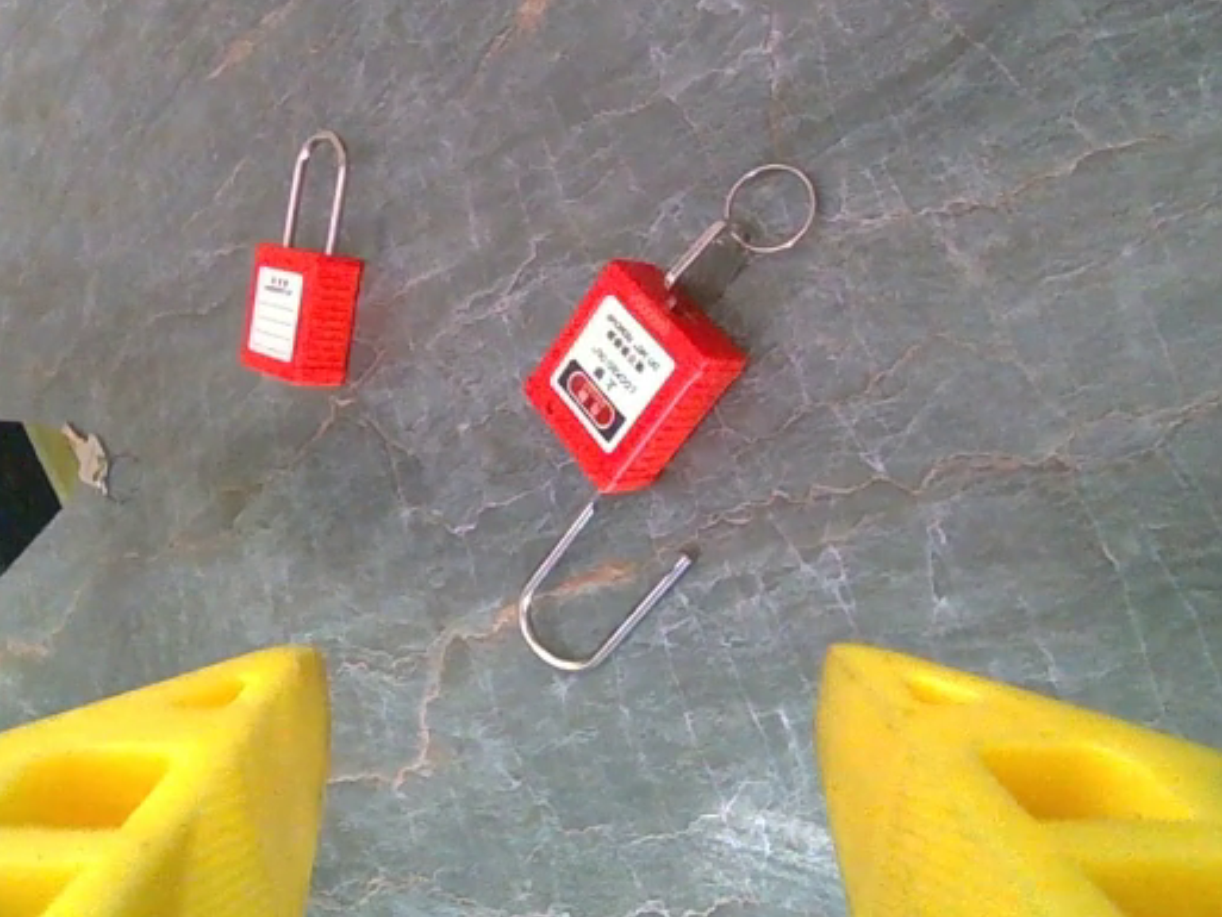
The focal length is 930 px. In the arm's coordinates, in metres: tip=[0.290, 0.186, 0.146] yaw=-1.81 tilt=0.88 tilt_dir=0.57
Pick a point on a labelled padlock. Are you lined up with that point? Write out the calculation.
Labelled padlock: pixel (303, 298)
Spot straight below the gripper: (988, 563)
Offset right in the image ≈ -0.207 m
Offset up in the image ≈ 0.073 m
Image right, in the arm's axes = (cos(yaw), sin(yaw)) = (cos(-1.81), sin(-1.81)) = (-0.237, -0.972)
Image up, in the arm's axes = (-sin(yaw), cos(yaw)) = (0.972, -0.237)
Move = offset right × image right + offset up × image up = -0.207 × (-0.237, -0.972) + 0.073 × (0.972, -0.237) = (0.120, 0.184) m
New position = tip + move = (0.290, 0.186) + (0.120, 0.184) = (0.410, 0.370) m
Length of the move = √(0.120² + 0.184²) = 0.220 m
Lined up (within 0.02 m)? 0.220 ≥ 0.02, so no
